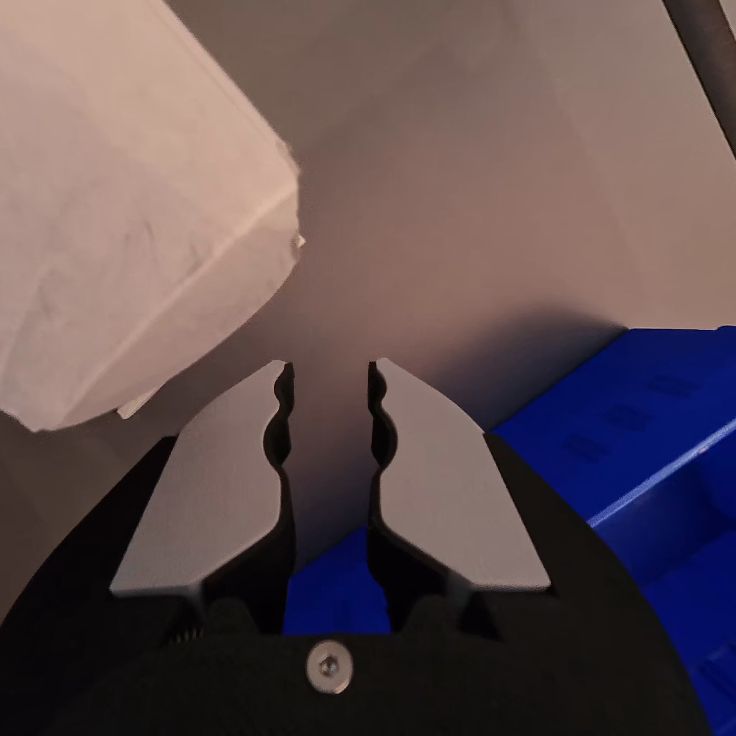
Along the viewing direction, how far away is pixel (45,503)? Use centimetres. 20.4
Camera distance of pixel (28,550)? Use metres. 0.207
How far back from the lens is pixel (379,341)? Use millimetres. 225
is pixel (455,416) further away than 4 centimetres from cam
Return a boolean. True
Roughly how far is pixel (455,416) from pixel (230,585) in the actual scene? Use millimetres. 64
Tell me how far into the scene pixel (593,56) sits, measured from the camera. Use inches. 8.5
